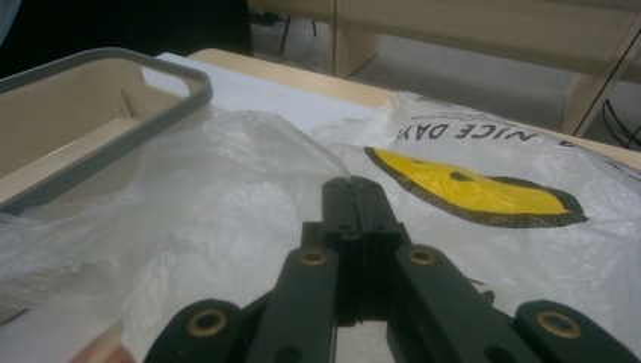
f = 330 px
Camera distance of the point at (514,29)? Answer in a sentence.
Its depth is about 133.2 cm.

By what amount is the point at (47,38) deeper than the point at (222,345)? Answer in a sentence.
It's 74.6 cm deeper.

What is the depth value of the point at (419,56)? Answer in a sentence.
I'd estimate 223.9 cm.

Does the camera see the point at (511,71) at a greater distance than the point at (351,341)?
yep

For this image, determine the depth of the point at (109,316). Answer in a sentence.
I'd say 23.8 cm.

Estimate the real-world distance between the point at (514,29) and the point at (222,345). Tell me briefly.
Approximately 164.7 cm.

